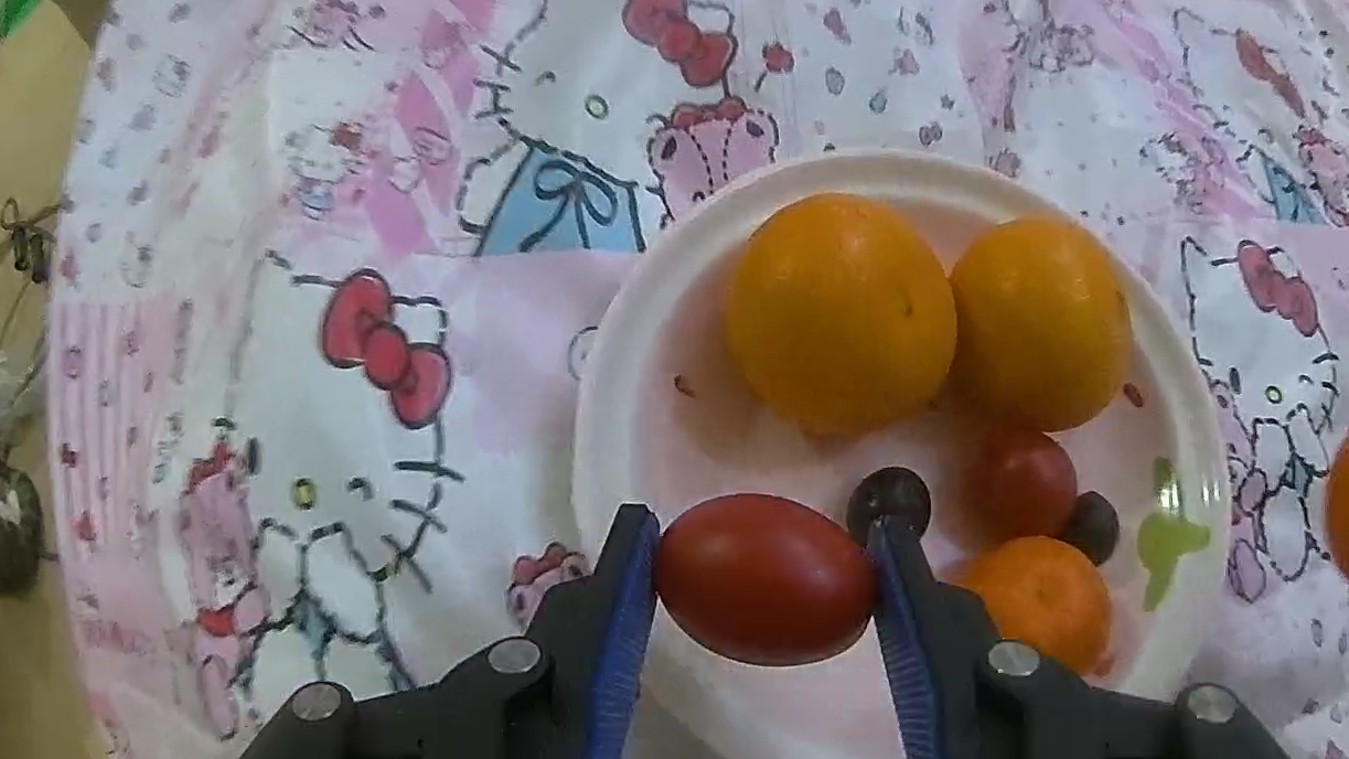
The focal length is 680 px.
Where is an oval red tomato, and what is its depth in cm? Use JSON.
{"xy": [766, 579], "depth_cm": 10.3}
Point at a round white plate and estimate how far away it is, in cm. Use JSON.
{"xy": [634, 333], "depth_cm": 17.7}
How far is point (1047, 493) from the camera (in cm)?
17.5
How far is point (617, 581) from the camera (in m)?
0.09
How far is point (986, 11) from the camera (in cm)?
25.3
